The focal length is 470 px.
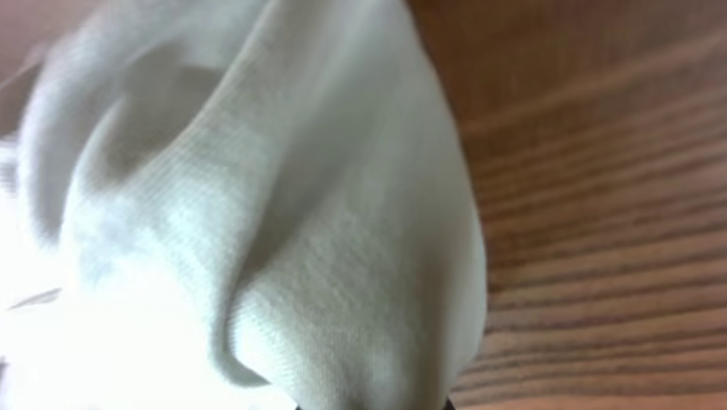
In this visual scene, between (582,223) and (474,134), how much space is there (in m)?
0.04

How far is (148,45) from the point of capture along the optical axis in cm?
13.8

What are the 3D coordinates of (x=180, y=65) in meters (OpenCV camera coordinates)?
(-0.052, -0.040, 0.135)

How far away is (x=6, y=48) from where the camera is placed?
0.539 feet

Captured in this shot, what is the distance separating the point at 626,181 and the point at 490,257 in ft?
0.14

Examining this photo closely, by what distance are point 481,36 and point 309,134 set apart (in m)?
0.05

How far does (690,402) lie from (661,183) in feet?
0.26

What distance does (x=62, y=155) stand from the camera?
0.512 feet

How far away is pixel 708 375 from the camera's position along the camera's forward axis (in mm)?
137

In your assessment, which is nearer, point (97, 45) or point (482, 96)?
point (482, 96)

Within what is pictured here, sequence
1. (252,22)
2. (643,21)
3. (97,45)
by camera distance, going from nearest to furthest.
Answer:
(643,21)
(252,22)
(97,45)

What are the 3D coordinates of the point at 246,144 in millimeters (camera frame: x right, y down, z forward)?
(-29, -15, 119)

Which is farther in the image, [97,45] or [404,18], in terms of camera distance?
[97,45]

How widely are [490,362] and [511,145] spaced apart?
0.08m

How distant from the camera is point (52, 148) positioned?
15.7 centimetres

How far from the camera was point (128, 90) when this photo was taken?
0.14 metres

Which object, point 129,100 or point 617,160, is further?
point 129,100

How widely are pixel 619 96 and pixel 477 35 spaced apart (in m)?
0.04

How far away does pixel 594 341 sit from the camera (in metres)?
0.14

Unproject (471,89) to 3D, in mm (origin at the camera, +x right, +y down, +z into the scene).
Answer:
(28, -30, 120)

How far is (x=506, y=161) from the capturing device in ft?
0.41

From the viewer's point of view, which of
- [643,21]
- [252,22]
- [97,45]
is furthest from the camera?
[97,45]

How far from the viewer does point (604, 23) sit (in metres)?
0.10
